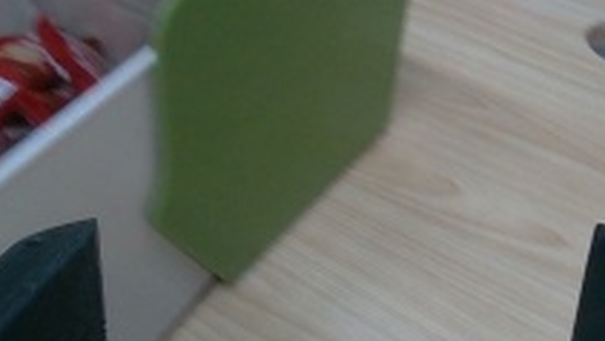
The point at (38, 227) lies at roughly 0.142 m from the camera.
The picture puts the point at (196, 299) at a depth of 0.237 m.
Straight-line distance, the point at (196, 299) to the point at (285, 236): 0.047 m.
The camera's distance to the point at (285, 236) comes out to 0.261 m.
The picture puts the point at (460, 84) at a depth of 0.339 m.
